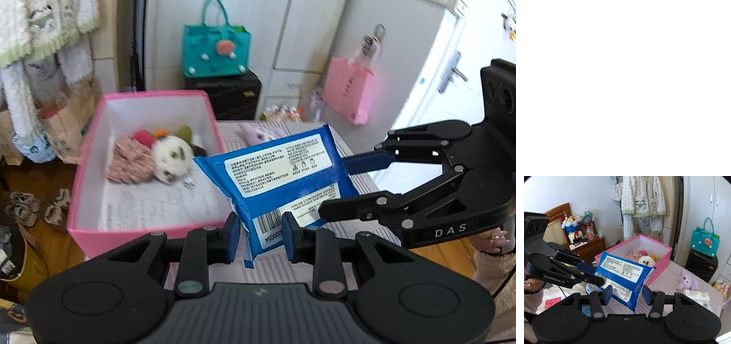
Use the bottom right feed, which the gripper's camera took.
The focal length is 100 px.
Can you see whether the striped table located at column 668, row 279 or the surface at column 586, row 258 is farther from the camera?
surface at column 586, row 258

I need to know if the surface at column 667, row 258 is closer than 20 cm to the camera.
no

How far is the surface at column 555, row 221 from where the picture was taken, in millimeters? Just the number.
888

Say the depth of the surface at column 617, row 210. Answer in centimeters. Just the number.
140.8

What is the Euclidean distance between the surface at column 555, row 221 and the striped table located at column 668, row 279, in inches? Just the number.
53.7

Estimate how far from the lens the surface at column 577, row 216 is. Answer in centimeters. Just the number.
98.8

